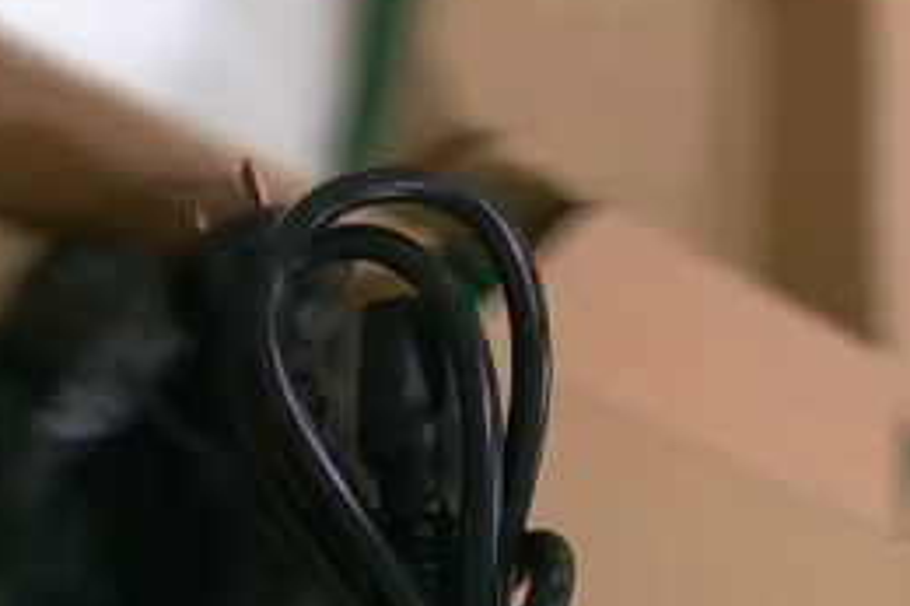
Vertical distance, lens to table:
30.0 cm.
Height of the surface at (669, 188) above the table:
0.0 cm.
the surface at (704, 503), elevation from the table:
5.1 cm.
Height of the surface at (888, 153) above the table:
4.9 cm.
